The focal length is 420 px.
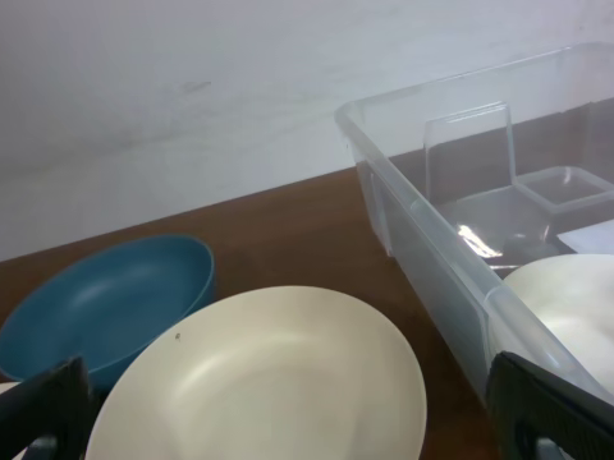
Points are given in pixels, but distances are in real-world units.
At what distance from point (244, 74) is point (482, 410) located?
464 mm

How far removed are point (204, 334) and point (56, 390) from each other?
0.817 feet

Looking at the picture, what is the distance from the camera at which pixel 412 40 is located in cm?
55.9

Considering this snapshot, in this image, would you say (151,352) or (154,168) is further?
(154,168)

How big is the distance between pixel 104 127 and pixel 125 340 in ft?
0.985

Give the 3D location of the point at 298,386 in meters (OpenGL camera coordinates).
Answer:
(-0.006, -0.114, -0.302)

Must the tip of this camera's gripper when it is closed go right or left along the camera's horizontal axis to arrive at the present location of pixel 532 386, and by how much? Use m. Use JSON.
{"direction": "right", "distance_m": 0.047}

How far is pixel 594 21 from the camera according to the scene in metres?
0.591

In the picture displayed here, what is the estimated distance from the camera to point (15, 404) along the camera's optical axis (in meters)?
0.069

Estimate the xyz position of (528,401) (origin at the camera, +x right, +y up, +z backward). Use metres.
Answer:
(0.043, -0.033, -0.081)

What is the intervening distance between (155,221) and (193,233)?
0.316 ft

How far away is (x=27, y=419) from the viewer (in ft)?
0.234

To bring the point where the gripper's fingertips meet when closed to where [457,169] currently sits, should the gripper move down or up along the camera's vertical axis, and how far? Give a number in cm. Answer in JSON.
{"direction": "up", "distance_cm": 10.2}

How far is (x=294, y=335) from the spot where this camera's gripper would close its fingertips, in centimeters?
23.7

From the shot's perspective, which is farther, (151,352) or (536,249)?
(536,249)

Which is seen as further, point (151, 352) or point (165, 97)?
point (165, 97)

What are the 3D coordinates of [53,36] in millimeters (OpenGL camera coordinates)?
(-303, 232, -483)

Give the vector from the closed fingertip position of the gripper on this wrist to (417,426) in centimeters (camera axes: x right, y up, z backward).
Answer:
(6.1, -6.8, -12.2)

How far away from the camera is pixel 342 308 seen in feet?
0.999

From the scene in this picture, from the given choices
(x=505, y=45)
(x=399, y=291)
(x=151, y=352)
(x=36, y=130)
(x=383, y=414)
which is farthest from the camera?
(x=505, y=45)

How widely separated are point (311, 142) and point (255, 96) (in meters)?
0.103

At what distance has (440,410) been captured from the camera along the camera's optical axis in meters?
0.269

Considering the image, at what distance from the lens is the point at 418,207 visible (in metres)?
0.217

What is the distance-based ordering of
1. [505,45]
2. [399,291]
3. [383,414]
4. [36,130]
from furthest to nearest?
[505,45]
[36,130]
[399,291]
[383,414]

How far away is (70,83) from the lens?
509mm

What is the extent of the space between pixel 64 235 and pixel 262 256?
33.6 cm

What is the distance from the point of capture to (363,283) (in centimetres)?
39.4
